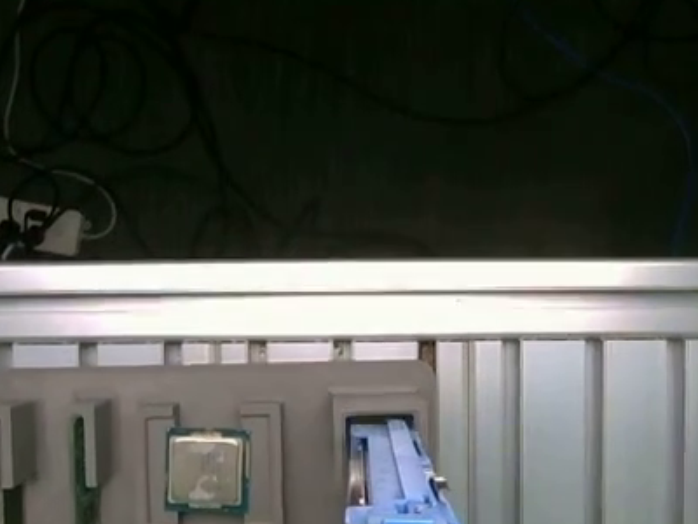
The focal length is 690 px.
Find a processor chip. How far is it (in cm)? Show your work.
Pixel: (206, 460)
Edge pixels: (206, 508), (208, 429)
Span in the image = √((208 - 206)² + (508 - 429)²) = 79 px
True span ≈ 3.5 cm
Distance from the camera = focal length · true span / span in the image = 690 · 3.5 / 79 = 30.6 cm
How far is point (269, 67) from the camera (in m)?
1.125
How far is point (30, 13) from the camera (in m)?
1.128
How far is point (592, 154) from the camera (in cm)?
114.8
